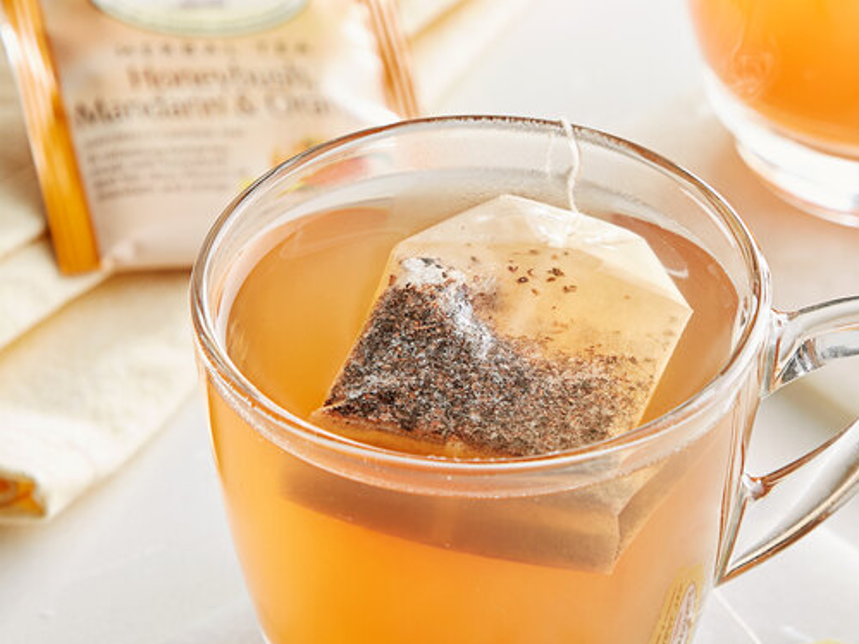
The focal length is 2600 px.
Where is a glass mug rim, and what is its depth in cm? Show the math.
Pixel: (474, 467)
Edge pixels: (190, 307), (768, 302)
Size in pixels = sqrt((768 - 190)^2 + (307 - 302)^2) = 578 px
Real size ≈ 8.2 cm
Distance = focal length * real size / size in pixels = 2600 * 8.2 / 578 = 36.9 cm
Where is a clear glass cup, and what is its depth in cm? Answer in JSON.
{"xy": [537, 541], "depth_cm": 35.6}
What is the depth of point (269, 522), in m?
0.376
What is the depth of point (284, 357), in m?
0.384
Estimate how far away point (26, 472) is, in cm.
45.5
